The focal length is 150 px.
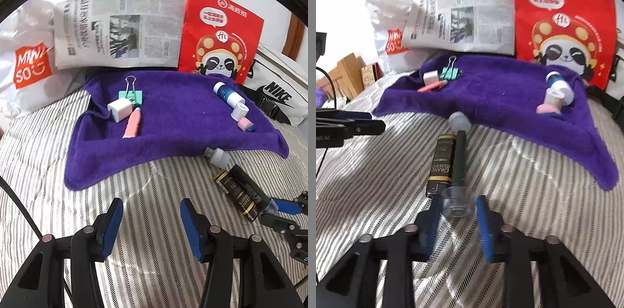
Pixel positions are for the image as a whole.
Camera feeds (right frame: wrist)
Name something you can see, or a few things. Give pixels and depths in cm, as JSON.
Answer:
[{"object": "purple towel", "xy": [505, 91], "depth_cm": 24.6}, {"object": "black lighter", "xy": [441, 165], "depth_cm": 14.5}, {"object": "dark pen", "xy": [459, 163], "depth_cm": 14.0}, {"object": "striped bed", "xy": [543, 202], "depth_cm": 12.4}]

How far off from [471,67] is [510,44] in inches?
4.41

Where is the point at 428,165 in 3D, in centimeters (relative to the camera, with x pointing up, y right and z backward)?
(-1.3, -4.6, -16.3)

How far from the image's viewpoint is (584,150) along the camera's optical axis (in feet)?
0.435

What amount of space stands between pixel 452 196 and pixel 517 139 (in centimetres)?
10.8

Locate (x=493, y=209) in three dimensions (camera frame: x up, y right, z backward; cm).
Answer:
(-4.9, 2.1, -12.6)

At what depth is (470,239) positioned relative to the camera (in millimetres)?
110

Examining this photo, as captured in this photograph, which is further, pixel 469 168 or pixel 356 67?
pixel 356 67

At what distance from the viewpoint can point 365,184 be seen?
0.496 ft

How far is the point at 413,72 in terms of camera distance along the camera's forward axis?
28.2 cm

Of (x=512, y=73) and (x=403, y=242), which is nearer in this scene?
(x=403, y=242)

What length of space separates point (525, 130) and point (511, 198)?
7.9 cm

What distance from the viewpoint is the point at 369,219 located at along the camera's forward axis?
122mm

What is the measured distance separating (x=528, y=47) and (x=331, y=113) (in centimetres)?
38.4

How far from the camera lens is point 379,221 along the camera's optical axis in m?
0.122

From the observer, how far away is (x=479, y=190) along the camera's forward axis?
0.458 ft

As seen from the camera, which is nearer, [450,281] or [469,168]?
[450,281]

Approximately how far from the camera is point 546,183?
13.6cm
